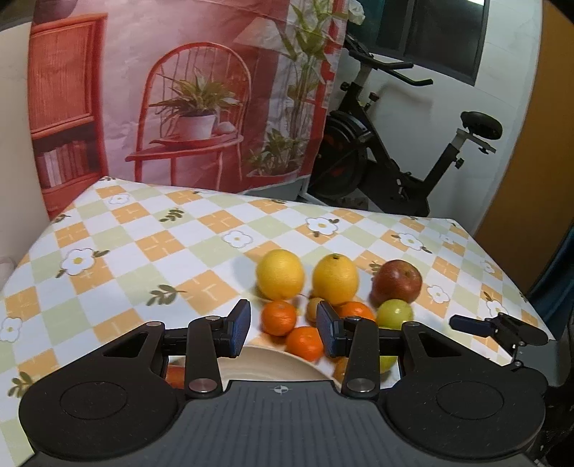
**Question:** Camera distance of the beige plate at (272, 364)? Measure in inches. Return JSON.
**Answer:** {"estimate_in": 9}

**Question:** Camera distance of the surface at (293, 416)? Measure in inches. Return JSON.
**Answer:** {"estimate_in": 2}

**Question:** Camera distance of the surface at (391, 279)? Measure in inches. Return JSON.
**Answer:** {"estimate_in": 12}

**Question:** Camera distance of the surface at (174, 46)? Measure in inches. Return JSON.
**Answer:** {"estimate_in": 22}

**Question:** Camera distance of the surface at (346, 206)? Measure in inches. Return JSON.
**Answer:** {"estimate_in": 59}

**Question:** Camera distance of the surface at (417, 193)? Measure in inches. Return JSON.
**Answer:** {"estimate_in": 45}

